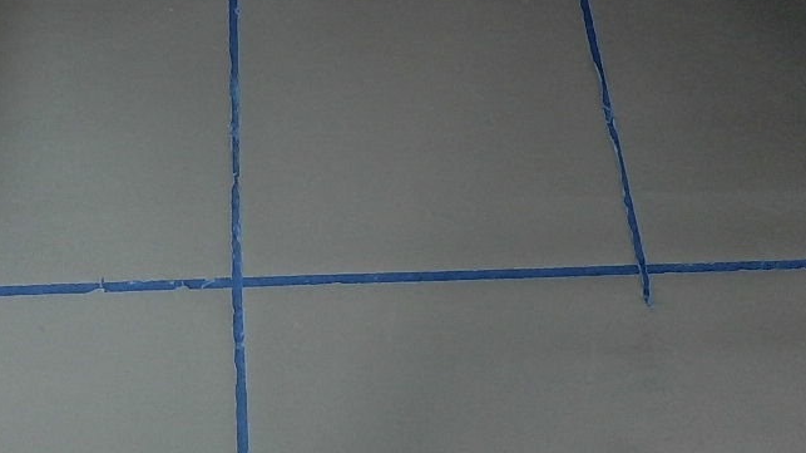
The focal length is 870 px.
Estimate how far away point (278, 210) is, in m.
0.86
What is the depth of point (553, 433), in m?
0.79
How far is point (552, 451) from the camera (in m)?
0.78
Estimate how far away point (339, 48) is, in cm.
95.1
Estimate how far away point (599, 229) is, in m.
0.88
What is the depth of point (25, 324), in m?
0.81
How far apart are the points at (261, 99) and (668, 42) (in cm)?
46.3
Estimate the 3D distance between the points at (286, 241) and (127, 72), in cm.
25.5
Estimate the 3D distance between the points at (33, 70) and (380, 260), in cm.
41.8
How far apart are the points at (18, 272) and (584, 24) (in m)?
0.66
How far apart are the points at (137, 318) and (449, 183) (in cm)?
33.9
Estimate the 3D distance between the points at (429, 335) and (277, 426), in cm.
16.5
